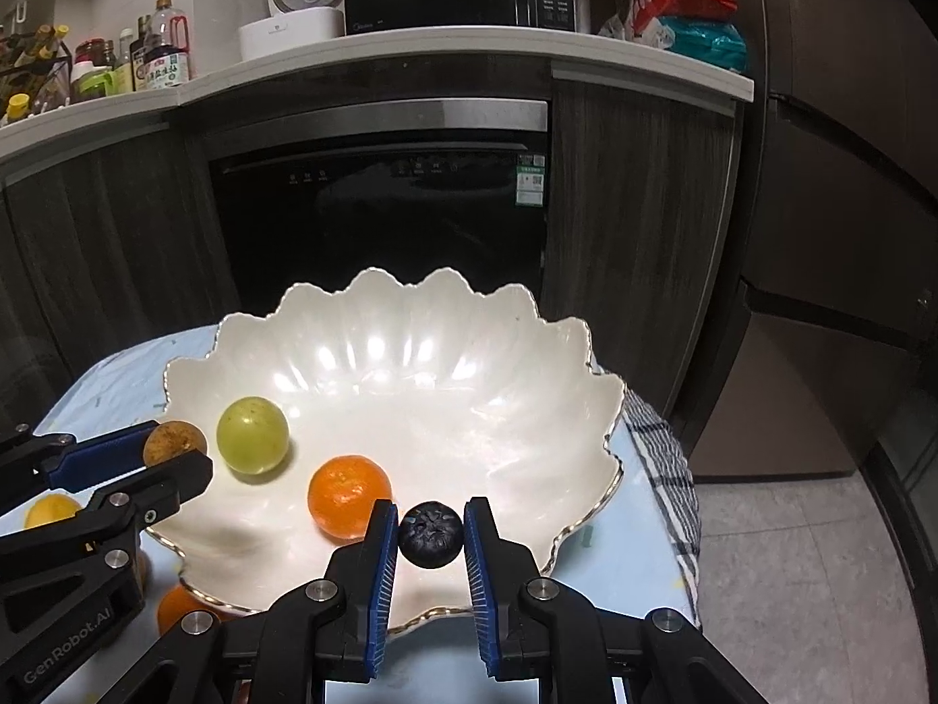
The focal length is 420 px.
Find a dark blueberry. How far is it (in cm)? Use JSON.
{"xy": [431, 533], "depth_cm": 11.8}
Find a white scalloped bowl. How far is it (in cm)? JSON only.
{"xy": [491, 376], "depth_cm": 30.0}
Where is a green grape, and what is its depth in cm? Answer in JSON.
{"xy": [252, 435], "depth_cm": 22.9}
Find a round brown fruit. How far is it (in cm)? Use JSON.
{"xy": [174, 442], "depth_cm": 14.1}
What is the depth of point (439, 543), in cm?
11.7
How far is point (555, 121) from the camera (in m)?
0.498
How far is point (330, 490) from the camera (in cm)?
20.0
